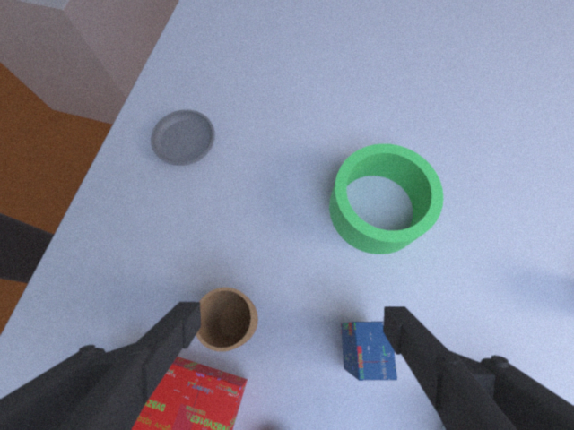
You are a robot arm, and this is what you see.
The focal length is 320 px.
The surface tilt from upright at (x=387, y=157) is 2°.
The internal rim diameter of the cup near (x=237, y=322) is 40 millimeters.
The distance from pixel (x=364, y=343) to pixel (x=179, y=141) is 280 millimeters.
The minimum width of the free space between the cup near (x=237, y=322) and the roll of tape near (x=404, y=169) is 106 millimeters.
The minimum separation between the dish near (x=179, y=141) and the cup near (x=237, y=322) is 148 millimeters.
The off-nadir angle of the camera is 19°.
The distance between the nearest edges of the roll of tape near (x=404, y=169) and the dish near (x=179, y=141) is 139 millimeters.
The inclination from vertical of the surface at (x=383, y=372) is 90°.
